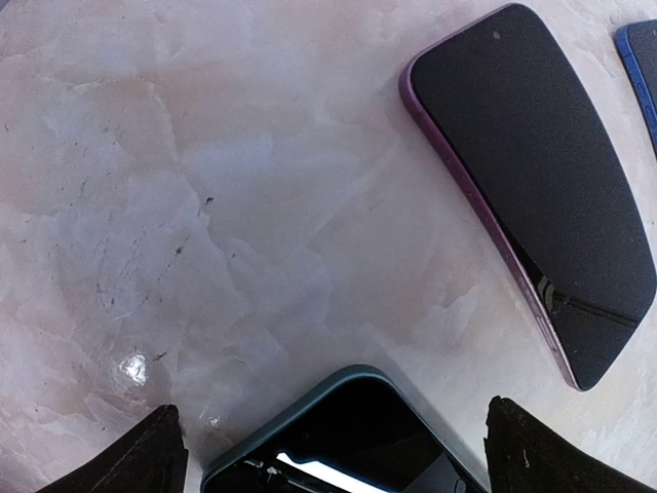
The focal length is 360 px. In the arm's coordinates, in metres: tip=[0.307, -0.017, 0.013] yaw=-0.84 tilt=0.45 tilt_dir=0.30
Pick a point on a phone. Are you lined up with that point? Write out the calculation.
Phone: at (496, 97)
Spot straight below the gripper: (329, 414)
Error right in the image ≈ 0.054 m
Error up in the image ≈ 0.096 m
Image right, in the arm's axes = (cos(yaw), sin(yaw)) = (cos(-0.84), sin(-0.84)) = (0.667, -0.745)
Image up, in the arm's axes = (-sin(yaw), cos(yaw)) = (0.745, 0.667)
Move = error right × image right + error up × image up = 0.054 × (0.667, -0.745) + 0.096 × (0.745, 0.667) = (0.108, 0.024) m
New position = tip + move = (0.307, -0.017) + (0.108, 0.024) = (0.415, 0.007) m
Distance to move = √(0.108² + 0.024²) = 0.111 m
Lined up (within 0.02 m)? 0.111 ≥ 0.02, so no
